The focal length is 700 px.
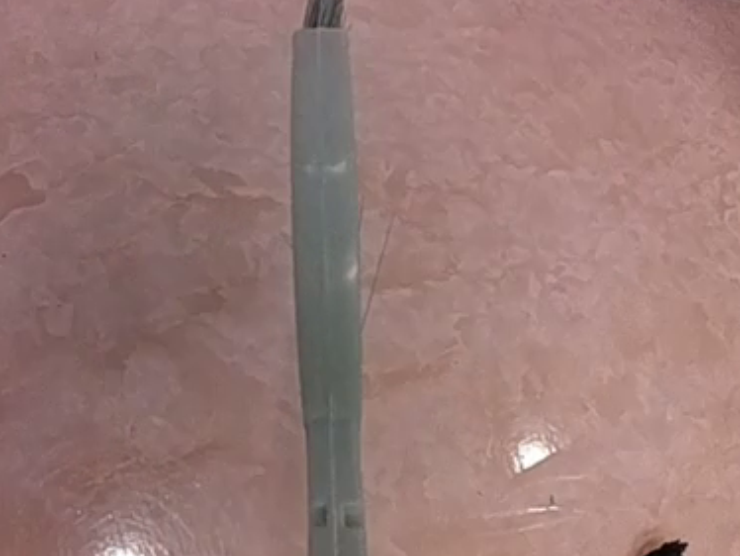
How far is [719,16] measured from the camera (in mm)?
627

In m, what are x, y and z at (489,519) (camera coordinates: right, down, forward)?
(0.055, 0.108, 0.300)

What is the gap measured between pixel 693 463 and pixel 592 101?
26.5cm

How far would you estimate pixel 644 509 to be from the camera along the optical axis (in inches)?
12.61

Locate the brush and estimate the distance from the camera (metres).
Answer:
(327, 283), 0.101 metres

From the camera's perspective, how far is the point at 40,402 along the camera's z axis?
0.275m

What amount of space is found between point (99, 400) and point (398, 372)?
5.39 inches

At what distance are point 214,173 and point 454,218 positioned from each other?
0.133m

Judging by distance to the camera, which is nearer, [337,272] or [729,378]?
[337,272]

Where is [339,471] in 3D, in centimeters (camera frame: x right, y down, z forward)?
(-0.4, 2.8, 9.9)

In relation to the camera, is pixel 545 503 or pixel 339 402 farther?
pixel 545 503

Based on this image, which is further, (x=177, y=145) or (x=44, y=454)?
(x=177, y=145)

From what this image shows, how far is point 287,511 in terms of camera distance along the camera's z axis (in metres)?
0.280

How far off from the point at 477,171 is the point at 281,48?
14.6 cm

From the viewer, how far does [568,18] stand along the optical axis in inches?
20.96

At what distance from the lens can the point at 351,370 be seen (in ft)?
0.343

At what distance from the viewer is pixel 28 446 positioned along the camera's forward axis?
264 millimetres

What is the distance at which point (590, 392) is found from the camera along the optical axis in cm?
34.8
